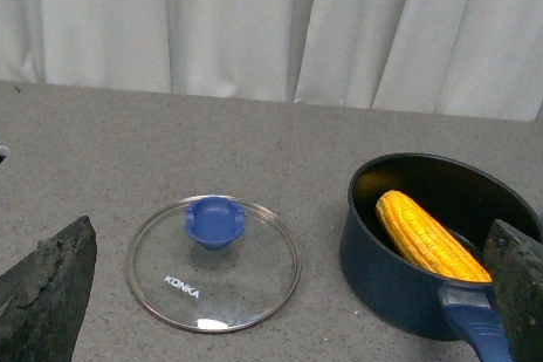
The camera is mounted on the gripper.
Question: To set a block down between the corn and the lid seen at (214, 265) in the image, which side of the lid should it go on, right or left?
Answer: right

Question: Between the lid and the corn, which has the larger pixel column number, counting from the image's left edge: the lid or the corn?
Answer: the corn

